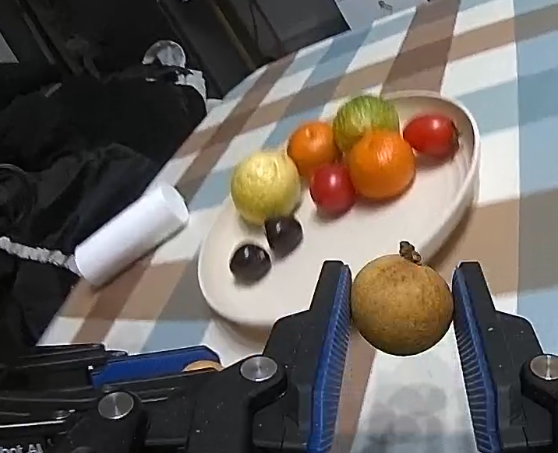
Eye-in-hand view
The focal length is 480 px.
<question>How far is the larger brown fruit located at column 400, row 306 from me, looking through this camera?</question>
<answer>12.5 cm</answer>
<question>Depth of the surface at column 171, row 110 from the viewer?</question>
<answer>106.2 cm</answer>
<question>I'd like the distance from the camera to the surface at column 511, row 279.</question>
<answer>22.1 cm</answer>
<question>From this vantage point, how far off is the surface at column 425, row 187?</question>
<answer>30.8 cm</answer>
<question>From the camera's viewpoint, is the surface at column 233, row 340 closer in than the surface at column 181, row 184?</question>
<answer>yes</answer>
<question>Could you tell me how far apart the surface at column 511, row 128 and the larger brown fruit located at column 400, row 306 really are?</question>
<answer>24.1 cm</answer>
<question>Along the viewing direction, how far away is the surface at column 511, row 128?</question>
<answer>30.5 cm</answer>
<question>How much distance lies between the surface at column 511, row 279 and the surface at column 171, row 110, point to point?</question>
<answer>96.2 cm</answer>
